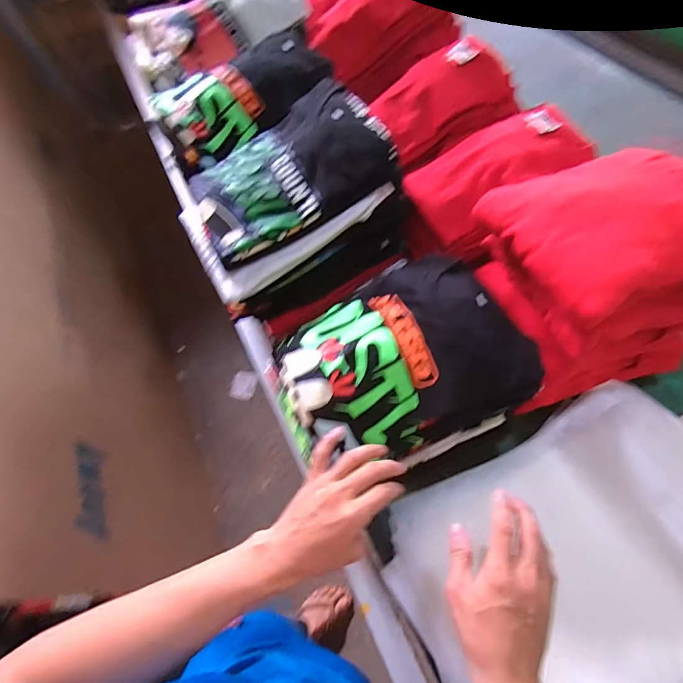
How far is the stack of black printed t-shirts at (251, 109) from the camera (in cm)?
70.5
